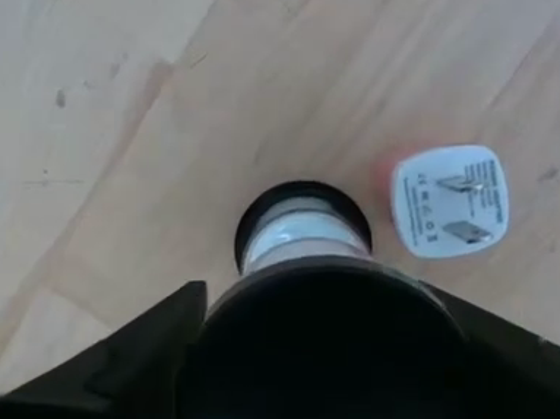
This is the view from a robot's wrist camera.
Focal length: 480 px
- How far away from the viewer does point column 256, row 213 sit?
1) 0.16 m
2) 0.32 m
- 1)
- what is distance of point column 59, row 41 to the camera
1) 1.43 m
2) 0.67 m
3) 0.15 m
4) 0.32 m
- 3)
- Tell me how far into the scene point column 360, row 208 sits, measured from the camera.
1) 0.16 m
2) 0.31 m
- 1)
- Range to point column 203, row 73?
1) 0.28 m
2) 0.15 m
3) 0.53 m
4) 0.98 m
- 2)
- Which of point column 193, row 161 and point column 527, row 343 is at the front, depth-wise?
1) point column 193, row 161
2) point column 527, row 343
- 2)
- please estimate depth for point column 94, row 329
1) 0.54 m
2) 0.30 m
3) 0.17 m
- 3)
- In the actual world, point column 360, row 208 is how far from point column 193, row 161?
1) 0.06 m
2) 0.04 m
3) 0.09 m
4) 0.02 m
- 1)
